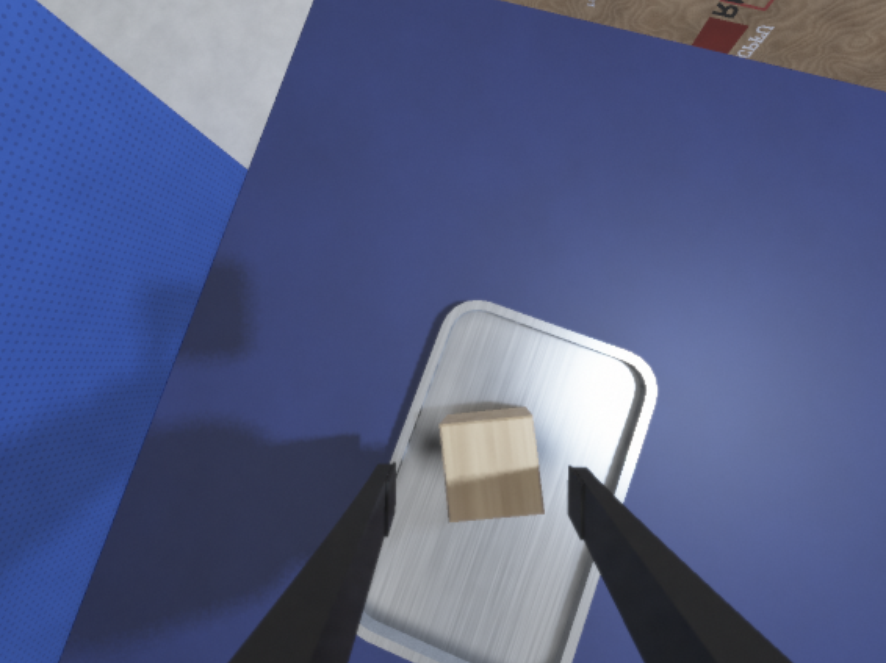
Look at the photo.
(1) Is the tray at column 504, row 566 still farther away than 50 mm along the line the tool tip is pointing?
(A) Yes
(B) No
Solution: B
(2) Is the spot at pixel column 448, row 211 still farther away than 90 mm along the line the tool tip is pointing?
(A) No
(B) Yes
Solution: A
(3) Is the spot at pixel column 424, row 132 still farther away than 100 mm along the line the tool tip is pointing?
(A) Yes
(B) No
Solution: B
